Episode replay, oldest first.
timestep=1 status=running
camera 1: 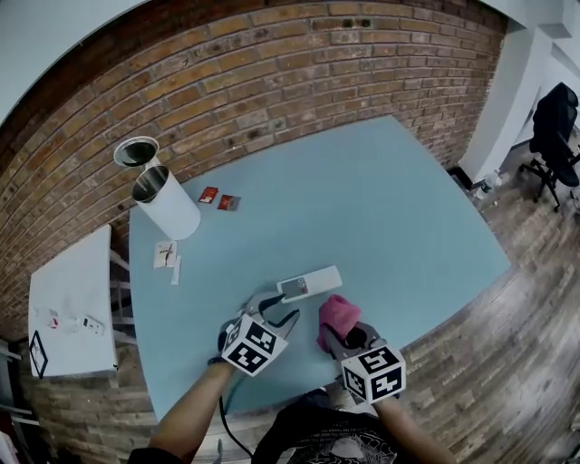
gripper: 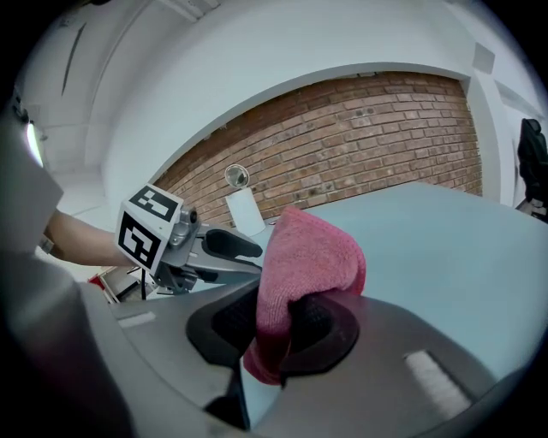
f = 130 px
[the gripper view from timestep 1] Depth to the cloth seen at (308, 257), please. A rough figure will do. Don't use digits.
eighty-five millimetres
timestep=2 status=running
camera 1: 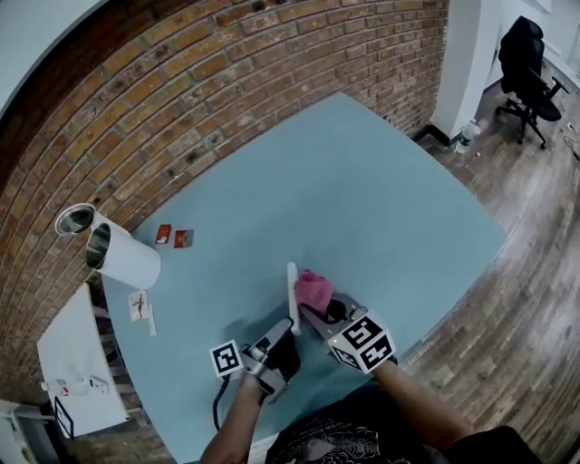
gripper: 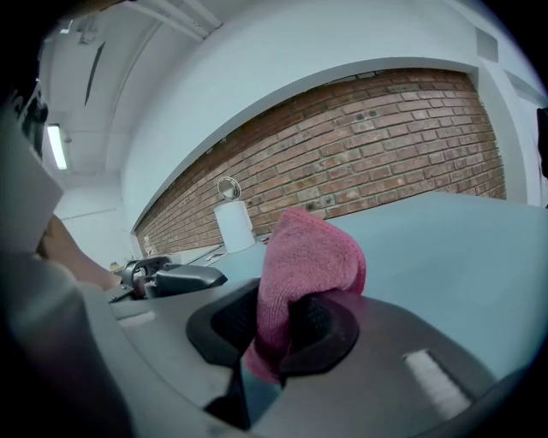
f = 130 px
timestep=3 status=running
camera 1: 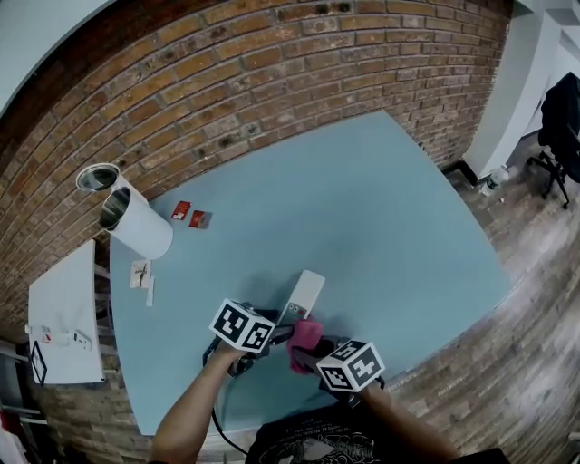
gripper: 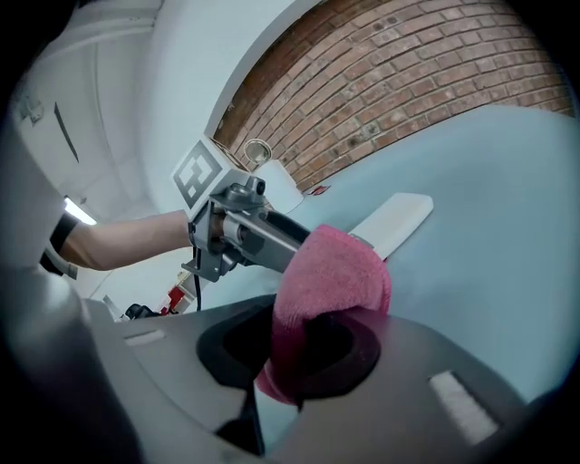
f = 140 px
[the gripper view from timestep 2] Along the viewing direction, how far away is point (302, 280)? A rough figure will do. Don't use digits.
seventy-four millimetres
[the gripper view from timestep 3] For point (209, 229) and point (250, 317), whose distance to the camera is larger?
point (209, 229)
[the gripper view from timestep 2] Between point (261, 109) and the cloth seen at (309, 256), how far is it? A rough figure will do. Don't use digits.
seven hundred seventy-three millimetres
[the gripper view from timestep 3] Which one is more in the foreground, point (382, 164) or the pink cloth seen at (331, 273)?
the pink cloth seen at (331, 273)
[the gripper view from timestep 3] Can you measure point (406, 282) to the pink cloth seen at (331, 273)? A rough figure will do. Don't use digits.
seventy millimetres
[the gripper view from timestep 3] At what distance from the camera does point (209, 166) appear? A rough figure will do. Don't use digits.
one hundred eleven millimetres
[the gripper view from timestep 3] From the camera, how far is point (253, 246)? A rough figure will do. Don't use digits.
one hundred twenty-five millimetres
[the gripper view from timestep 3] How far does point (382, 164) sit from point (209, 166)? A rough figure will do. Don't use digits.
four hundred eighteen millimetres
